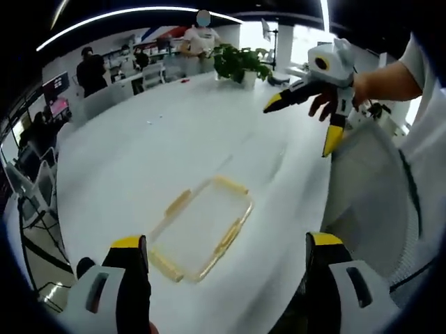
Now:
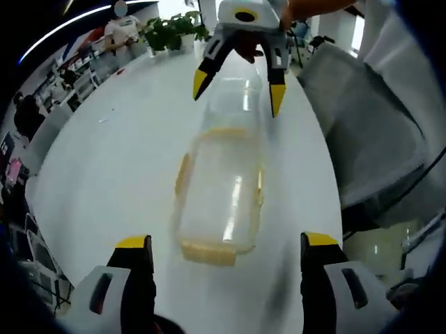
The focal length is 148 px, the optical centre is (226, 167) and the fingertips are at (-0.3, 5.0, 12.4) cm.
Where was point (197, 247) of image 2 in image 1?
[162, 260]
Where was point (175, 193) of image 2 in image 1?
[166, 214]
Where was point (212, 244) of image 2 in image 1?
[171, 263]
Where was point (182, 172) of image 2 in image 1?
[177, 203]
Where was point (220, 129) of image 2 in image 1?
[228, 180]
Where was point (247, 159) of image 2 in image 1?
[232, 216]
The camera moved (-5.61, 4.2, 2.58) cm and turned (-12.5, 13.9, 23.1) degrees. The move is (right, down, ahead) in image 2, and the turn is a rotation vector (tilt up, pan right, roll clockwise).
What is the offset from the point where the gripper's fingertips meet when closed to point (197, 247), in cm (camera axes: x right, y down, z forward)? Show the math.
Same point in image 1: (162, 260)
Lens distortion: too large to triangulate
Depth: about 16.0 cm
Right of the camera: about -3.6 cm
Down from the camera: about 9.7 cm
Offset = (right, down, depth) - fingertips = (-3.6, 9.7, 16.0) - (-0.3, 5.0, 12.4) = (-3.3, 4.7, 3.6) cm
If I closed now, would that point be between the fingertips? no
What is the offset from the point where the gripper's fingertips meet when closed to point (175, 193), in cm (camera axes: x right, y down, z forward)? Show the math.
Same point in image 1: (166, 214)
Lens distortion: too large to triangulate
Depth: about 19.1 cm
Right of the camera: about -6.9 cm
Down from the camera: about 3.4 cm
Offset = (right, down, depth) - fingertips = (-6.9, 3.4, 19.1) - (-0.3, 5.0, 12.4) = (-6.6, -1.6, 6.7) cm
If I closed now, would that point be between the fingertips? no
